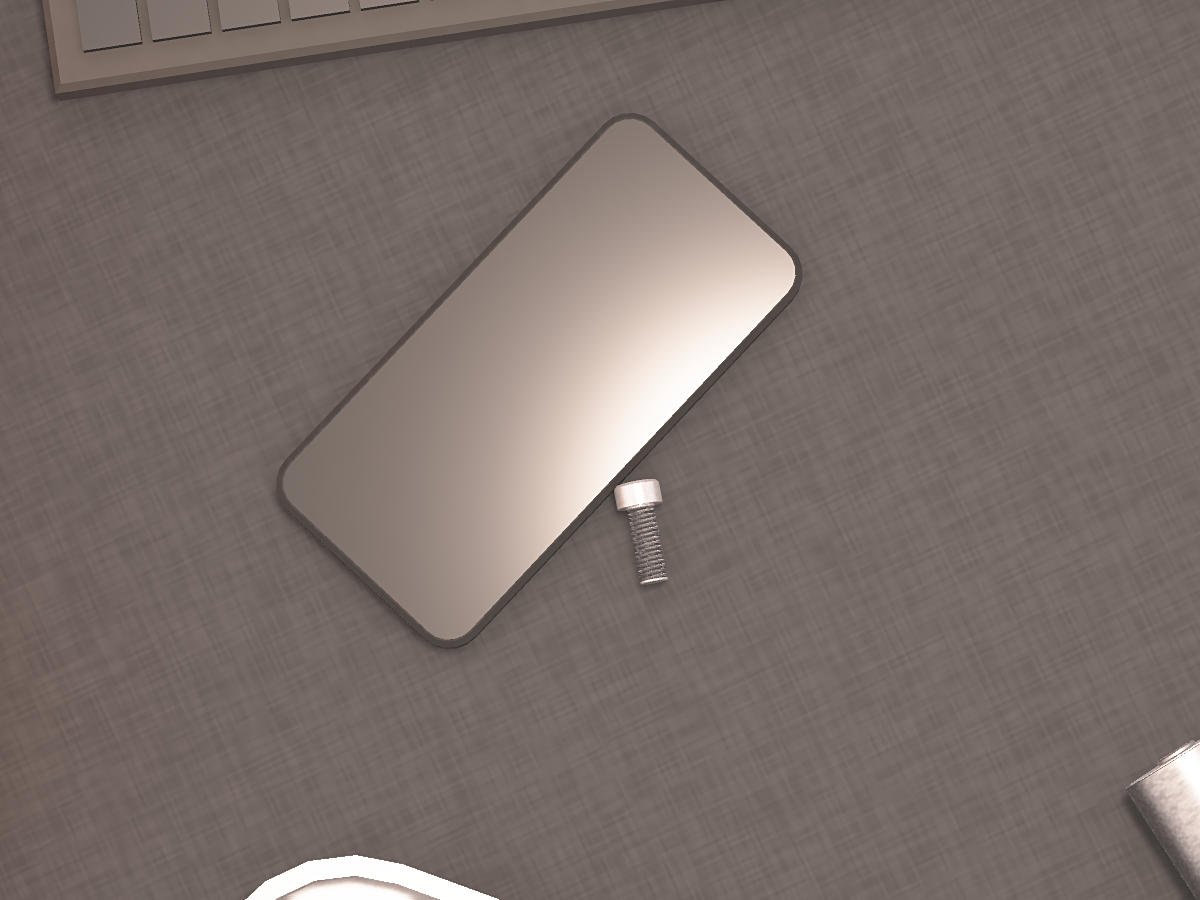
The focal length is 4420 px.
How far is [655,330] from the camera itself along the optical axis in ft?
3.92

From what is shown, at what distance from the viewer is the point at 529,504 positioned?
119.1 centimetres

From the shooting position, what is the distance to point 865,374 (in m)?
1.20

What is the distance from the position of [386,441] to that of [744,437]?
9.7cm

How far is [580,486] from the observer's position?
1191 mm

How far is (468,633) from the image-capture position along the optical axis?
3.894 ft

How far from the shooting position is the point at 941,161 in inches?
47.63

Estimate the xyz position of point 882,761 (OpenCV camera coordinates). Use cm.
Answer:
(7.6, 8.4, 119.0)

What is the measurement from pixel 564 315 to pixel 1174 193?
0.17 metres

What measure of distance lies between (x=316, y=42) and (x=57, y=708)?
0.19 metres

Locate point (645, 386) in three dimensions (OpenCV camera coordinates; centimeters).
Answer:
(1.2, -1.7, 119.4)

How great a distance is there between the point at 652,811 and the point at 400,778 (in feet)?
0.22

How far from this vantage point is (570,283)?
1198 mm

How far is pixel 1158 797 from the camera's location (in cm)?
116.1
